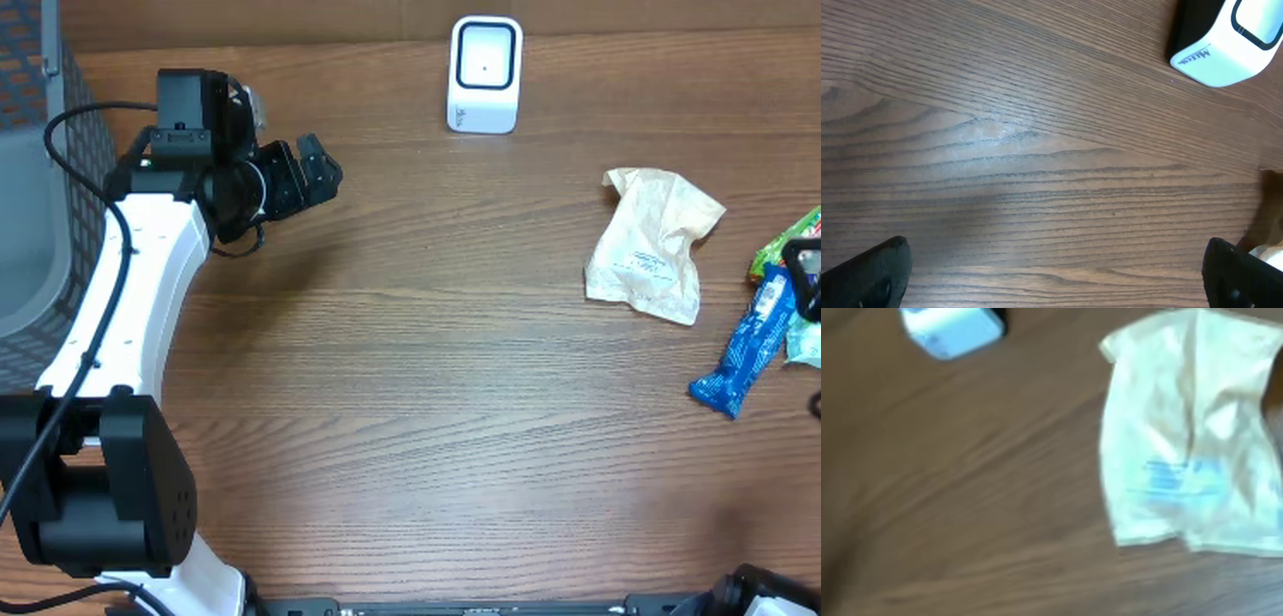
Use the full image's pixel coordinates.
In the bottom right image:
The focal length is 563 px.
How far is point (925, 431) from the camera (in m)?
0.597
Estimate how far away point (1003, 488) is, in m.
0.520
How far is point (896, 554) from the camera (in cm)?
57.1
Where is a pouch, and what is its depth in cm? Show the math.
Pixel: (1197, 431)
Opposite edges: (1102, 428), (1270, 431)
Apparent size = √((1270 - 1102)² + (431 - 428)²) = 168 px
Physical size ≈ 11.8 cm
Distance = focal length · physical size / apparent size = 563 · 11.8 / 168 = 39.5 cm
